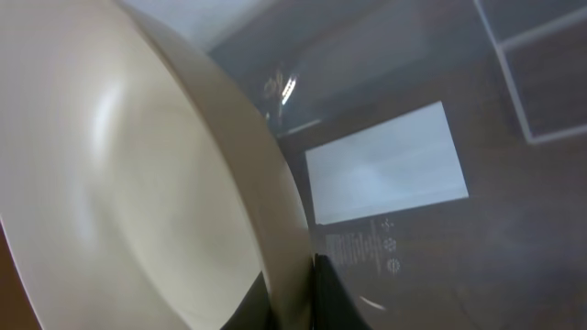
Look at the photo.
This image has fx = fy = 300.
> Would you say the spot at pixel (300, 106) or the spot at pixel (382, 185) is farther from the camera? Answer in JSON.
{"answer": "spot at pixel (300, 106)"}
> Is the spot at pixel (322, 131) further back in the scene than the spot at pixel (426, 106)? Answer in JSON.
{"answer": true}
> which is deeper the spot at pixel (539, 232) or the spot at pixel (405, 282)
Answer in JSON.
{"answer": "spot at pixel (405, 282)"}
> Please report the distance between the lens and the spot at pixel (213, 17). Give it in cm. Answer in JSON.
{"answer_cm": 40.1}
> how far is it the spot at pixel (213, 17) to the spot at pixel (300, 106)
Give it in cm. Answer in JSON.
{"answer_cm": 20.4}
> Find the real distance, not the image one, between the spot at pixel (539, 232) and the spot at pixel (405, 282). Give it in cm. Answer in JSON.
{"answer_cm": 9.0}
